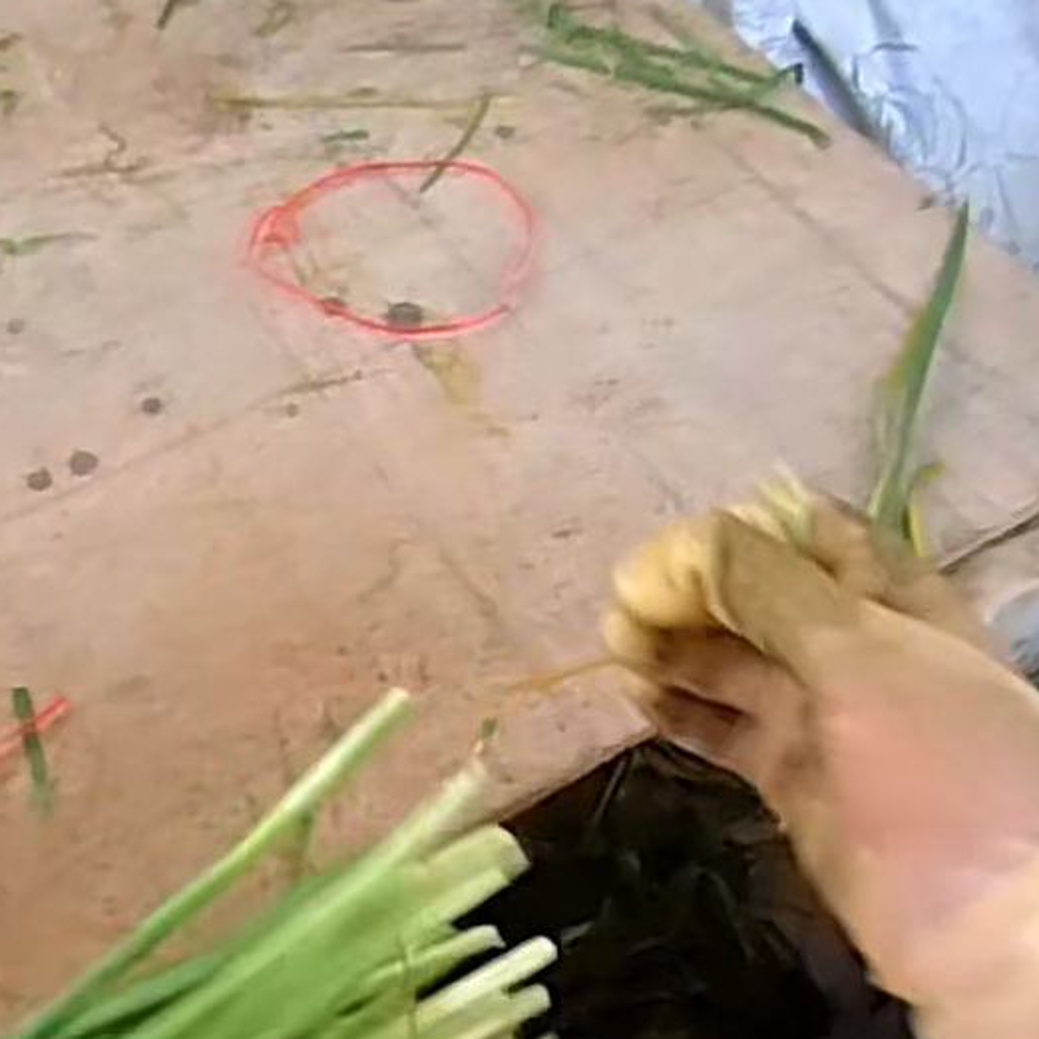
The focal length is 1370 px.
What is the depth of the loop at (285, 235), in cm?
64.6
